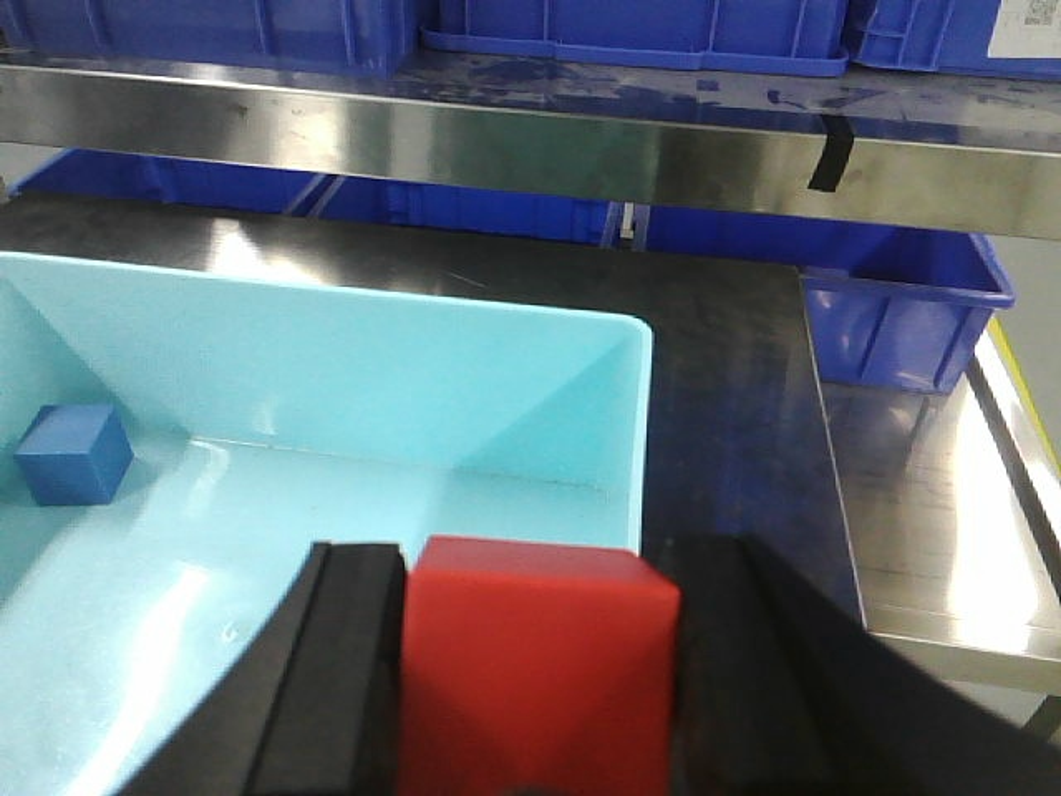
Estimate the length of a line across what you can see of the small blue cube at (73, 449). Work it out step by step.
Physical size ≈ 4.8 cm
Opposite edges: (73, 405), (73, 504)
Apparent size = 504 − 405 = 99 px
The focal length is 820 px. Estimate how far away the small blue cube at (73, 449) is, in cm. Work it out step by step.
Depth = focal length × physical size / apparent size = 820 × 4.8 / 99 = 39.8 cm
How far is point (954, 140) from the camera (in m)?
0.53
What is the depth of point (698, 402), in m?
0.48
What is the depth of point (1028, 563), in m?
0.92
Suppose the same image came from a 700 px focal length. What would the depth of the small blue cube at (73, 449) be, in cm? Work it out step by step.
Depth = focal length × physical size / apparent size = 700 × 4.8 / 99 = 33.9 cm
